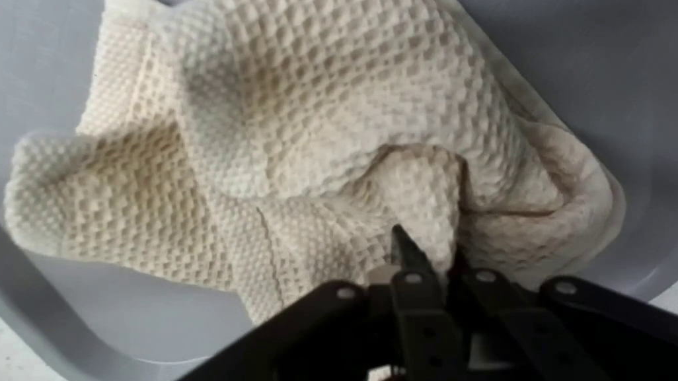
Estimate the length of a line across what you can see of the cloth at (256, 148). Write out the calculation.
True span ≈ 18.1 cm
Edges: (15, 148), (588, 148)
Span in pixels = 588 - 15 = 573 px
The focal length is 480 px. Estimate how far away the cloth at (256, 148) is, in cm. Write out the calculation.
Depth = focal length * true span / span in pixels = 480 * 18.1 / 573 = 15.2 cm
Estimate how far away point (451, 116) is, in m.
0.135
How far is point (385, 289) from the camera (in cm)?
12.6
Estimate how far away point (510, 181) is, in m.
0.150
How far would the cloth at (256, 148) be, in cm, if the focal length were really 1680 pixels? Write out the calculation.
Depth = focal length * true span / span in pixels = 1680 * 18.1 / 573 = 53.1 cm
